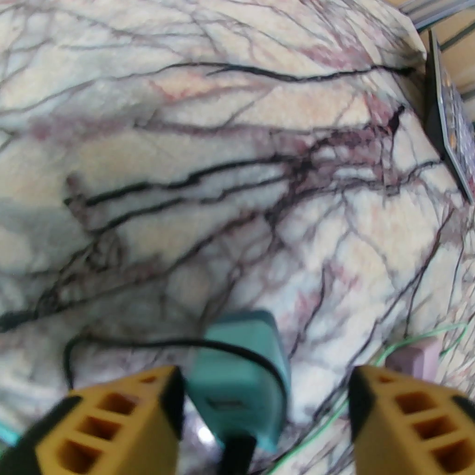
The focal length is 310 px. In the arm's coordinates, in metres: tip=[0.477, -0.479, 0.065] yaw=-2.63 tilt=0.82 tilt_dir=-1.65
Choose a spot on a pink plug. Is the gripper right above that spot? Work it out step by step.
Pink plug: pixel (417, 360)
Going straight down, the gripper lands at: (238, 365)
Error right in the picture ≈ 0.145 m
Error up in the picture ≈ -0.030 m
Picture right, in the arm's axes = (cos(yaw), sin(yaw)) = (cos(-2.63), sin(-2.63)) = (-0.872, -0.490)
Picture up, in the arm's axes = (-sin(yaw), cos(yaw)) = (0.490, -0.872)
Move = error right × picture right + error up × picture up = 0.145 × (-0.872, -0.490) + (-0.030) × (0.490, -0.872) = (-0.141, -0.045) m
New position = tip + move = (0.477, -0.479) + (-0.141, -0.045) = (0.336, -0.524) m
Length of the move = √((-0.141)² + (-0.045)²) = 0.148 m
Lined up (within 0.02 m)? 0.148 ≥ 0.02, so no
